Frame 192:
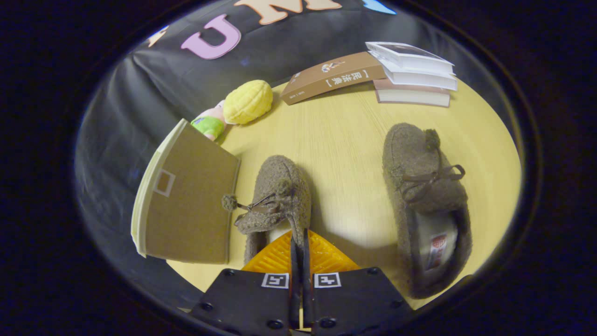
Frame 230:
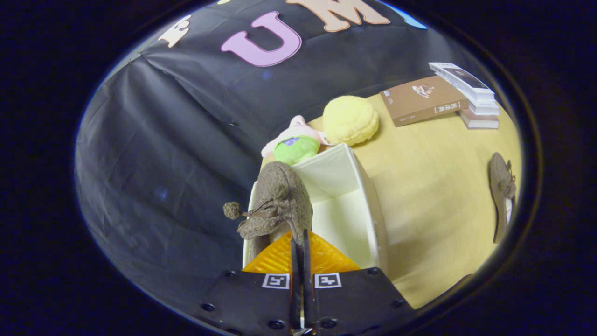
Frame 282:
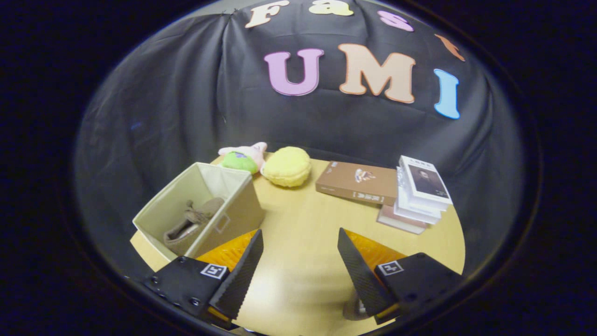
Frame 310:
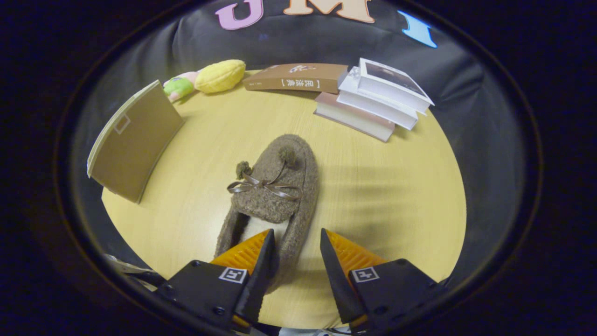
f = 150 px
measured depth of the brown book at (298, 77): 27 cm
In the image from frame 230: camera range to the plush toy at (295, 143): 40 cm
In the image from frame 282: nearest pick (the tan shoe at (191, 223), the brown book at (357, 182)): The tan shoe
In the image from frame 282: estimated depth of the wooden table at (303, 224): 40 cm
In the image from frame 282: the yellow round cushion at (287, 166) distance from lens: 48 cm
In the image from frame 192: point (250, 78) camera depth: 56 cm
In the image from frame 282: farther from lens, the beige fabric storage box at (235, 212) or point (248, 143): Point (248, 143)
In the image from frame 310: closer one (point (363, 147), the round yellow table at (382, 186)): The round yellow table at (382, 186)
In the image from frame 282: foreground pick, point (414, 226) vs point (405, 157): Point (414, 226)
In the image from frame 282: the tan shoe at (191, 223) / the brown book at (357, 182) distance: 51 cm
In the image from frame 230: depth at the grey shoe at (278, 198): 15 cm
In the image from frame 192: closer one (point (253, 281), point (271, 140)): Point (253, 281)
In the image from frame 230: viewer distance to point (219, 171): 67 cm
